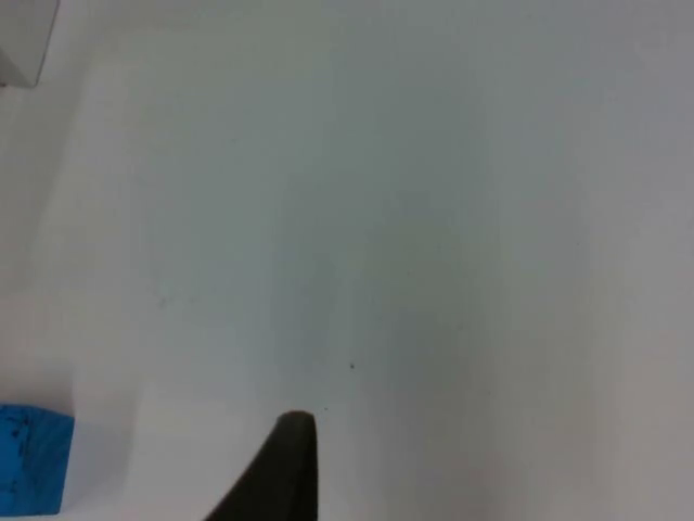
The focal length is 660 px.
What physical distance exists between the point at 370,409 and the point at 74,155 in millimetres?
236

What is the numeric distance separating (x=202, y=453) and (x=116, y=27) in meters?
0.282

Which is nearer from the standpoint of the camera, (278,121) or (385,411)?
(385,411)

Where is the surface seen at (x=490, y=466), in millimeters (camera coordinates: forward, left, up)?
(345, -75, -97)

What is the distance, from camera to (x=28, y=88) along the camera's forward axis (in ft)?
1.391

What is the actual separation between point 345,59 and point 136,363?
0.229 m

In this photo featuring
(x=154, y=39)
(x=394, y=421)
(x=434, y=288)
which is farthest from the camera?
(x=154, y=39)

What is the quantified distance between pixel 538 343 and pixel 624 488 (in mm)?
84

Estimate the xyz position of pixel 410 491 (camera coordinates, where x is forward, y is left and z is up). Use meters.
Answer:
(0.342, -0.033, -0.109)

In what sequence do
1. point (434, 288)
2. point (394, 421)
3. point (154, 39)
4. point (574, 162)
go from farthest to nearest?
1. point (154, 39)
2. point (574, 162)
3. point (434, 288)
4. point (394, 421)

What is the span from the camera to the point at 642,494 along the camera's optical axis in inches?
13.39

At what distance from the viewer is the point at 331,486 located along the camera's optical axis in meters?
0.343

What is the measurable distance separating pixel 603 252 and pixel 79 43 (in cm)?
35.3

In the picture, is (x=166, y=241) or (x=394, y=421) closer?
(x=394, y=421)

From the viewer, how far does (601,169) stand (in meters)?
0.400

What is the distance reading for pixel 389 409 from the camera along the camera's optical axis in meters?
0.355

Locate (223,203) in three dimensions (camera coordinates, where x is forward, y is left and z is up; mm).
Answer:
(396, 73, 46)

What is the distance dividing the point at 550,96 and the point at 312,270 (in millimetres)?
187

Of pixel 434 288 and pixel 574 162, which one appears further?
pixel 574 162

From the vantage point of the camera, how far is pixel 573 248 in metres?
0.384

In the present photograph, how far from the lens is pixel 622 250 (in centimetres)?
38.3

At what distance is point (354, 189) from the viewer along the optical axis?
1.306 feet

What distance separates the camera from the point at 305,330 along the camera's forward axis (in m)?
0.370
